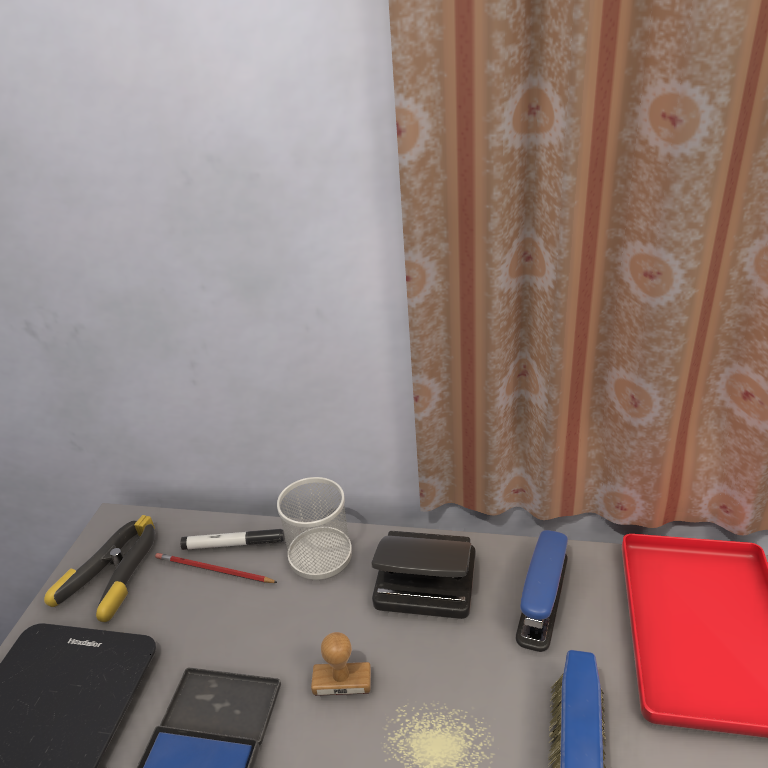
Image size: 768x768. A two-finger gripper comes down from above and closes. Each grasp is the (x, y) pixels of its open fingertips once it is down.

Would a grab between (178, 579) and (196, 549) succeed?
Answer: No

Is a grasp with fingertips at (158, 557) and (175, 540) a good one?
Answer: No

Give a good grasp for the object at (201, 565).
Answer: [[205, 585], [223, 555]]

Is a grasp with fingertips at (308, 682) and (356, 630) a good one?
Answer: Yes

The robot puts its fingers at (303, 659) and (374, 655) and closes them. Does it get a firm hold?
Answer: Yes

